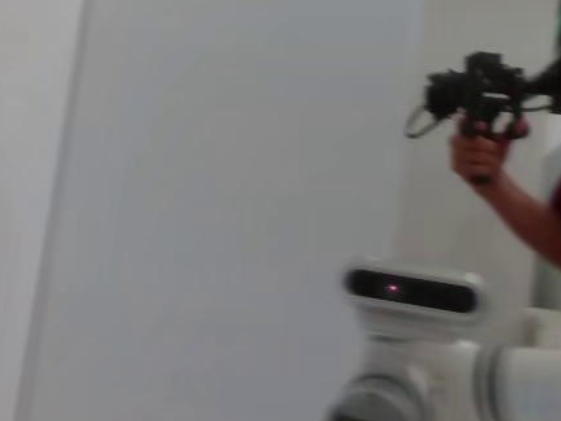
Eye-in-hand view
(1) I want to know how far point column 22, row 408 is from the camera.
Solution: About 88 cm.
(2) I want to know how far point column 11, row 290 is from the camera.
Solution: About 82 cm.
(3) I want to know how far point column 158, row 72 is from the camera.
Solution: About 90 cm.
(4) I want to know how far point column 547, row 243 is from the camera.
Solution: About 117 cm.
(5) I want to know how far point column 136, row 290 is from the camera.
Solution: About 88 cm.
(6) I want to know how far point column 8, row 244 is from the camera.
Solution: About 80 cm.
